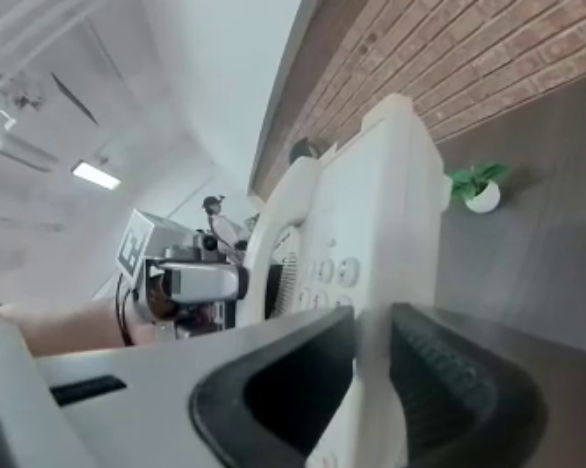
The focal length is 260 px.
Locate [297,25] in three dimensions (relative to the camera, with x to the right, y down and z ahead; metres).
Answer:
(-0.026, -0.717, 0.760)

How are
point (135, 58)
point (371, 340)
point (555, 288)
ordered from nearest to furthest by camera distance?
point (371, 340)
point (555, 288)
point (135, 58)

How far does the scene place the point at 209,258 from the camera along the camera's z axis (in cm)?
31.0

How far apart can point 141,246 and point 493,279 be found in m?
0.407

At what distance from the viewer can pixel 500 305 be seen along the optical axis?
24.8 centimetres

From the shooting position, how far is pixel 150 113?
3515mm

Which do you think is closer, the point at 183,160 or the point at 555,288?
the point at 555,288

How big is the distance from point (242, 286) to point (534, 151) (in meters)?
0.521

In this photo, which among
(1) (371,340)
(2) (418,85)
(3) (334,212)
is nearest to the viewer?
(1) (371,340)

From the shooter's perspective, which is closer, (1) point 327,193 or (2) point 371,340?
(2) point 371,340

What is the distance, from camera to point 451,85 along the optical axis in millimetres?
604

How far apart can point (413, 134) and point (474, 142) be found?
25.69 inches

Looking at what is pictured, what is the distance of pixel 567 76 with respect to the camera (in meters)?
0.317

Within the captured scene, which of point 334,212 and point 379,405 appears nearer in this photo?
point 379,405

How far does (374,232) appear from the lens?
118 millimetres

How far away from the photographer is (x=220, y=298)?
21.0 centimetres

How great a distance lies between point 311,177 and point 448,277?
11.75 inches

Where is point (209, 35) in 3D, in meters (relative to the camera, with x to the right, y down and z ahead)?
(-0.535, -1.058, 1.255)

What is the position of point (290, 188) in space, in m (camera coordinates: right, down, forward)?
(-0.003, -0.033, 0.195)

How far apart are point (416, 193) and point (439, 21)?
2.336 feet

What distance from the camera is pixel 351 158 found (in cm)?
14.7

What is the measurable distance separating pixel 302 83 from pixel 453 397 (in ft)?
4.561

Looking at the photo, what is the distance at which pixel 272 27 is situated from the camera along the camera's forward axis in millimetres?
825
